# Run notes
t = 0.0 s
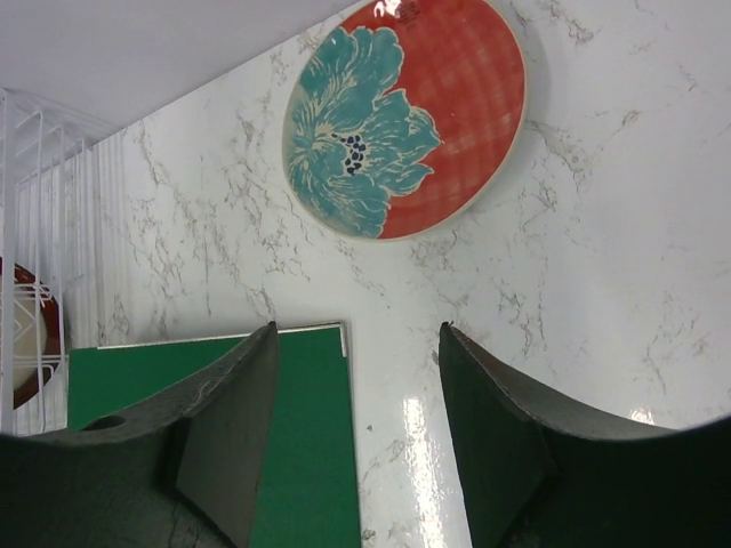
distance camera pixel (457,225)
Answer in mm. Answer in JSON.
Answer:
{"estimate_mm": 350}
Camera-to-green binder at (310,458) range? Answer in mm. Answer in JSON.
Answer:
{"estimate_mm": 368}
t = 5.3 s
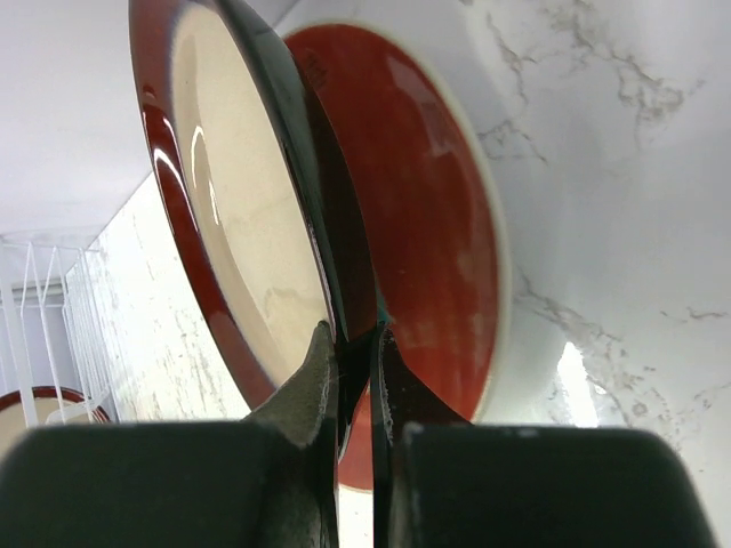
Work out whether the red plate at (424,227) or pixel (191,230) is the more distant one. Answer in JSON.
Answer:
{"estimate": "pixel (191,230)"}
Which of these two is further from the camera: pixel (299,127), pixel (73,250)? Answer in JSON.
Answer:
{"estimate": "pixel (73,250)"}
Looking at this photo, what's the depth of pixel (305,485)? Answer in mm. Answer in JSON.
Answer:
{"estimate_mm": 49}
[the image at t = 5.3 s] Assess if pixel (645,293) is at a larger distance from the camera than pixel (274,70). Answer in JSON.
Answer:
{"estimate": true}
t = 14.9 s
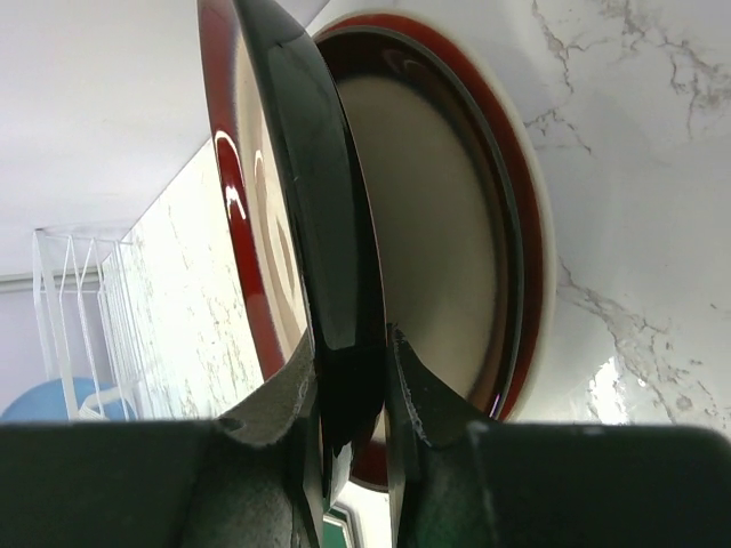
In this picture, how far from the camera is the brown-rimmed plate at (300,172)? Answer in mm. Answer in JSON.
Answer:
{"estimate_mm": 105}
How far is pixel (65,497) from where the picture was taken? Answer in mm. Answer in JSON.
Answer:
{"estimate_mm": 31}
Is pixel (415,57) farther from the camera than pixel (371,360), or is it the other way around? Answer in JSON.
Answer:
{"estimate": "pixel (415,57)"}
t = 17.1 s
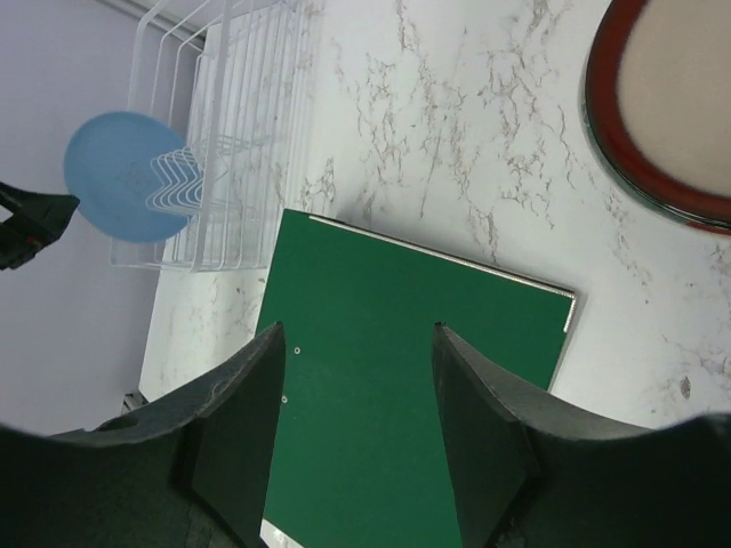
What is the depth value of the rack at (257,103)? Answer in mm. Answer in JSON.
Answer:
{"estimate_mm": 656}
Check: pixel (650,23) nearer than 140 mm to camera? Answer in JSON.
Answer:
{"estimate": false}
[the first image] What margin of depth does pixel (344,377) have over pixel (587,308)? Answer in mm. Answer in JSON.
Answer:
{"estimate_mm": 72}
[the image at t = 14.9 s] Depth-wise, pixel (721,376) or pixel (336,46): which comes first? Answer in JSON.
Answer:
{"estimate": "pixel (721,376)"}
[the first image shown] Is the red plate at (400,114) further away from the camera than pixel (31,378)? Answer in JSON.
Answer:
{"estimate": false}
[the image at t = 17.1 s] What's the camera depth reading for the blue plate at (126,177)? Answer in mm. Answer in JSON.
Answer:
{"estimate_mm": 672}
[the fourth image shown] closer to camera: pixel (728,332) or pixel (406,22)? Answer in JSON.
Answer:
{"estimate": "pixel (728,332)"}
